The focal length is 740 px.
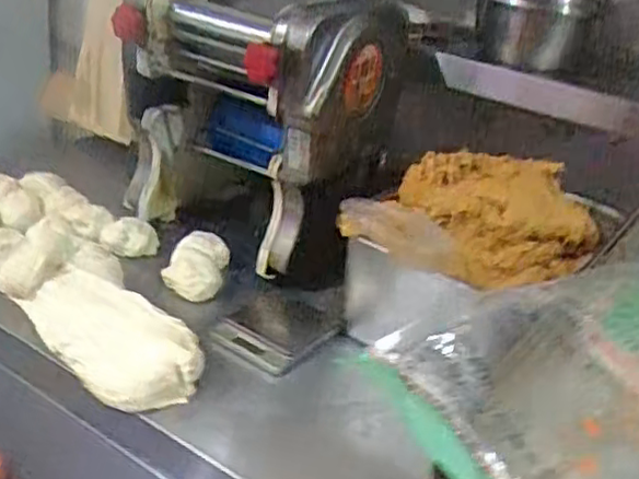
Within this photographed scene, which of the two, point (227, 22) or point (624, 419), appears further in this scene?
point (227, 22)

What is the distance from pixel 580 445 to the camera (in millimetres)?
478

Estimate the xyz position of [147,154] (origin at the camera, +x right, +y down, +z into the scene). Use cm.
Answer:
(-24.2, -11.9, 102.6)

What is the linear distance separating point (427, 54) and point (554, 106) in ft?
0.602

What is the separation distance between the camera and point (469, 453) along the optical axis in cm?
41.1

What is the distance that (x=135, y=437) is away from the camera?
759 mm

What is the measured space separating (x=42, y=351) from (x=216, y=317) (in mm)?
201

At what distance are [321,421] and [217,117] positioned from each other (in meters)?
0.452

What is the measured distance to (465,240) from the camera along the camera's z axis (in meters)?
0.869

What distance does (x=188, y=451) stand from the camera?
72.2 cm

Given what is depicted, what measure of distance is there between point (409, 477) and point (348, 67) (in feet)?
1.619

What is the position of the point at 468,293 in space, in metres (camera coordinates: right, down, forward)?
(0.164, 0.059, 0.813)

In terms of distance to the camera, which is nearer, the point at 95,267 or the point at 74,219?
the point at 95,267

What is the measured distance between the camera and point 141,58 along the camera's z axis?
928mm

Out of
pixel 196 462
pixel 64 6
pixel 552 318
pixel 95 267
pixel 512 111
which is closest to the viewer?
pixel 552 318

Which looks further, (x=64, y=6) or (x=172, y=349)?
(x=64, y=6)

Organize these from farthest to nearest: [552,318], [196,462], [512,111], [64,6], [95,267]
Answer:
[64,6] > [512,111] > [95,267] > [196,462] > [552,318]

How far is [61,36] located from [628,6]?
1237mm

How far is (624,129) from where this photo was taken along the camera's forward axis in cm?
105.0

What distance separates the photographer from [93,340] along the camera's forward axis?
0.767m

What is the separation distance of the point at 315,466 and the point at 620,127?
24.74 inches

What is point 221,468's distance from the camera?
705 mm

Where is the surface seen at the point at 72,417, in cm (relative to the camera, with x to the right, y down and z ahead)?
(-27.3, 19.7, 80.9)
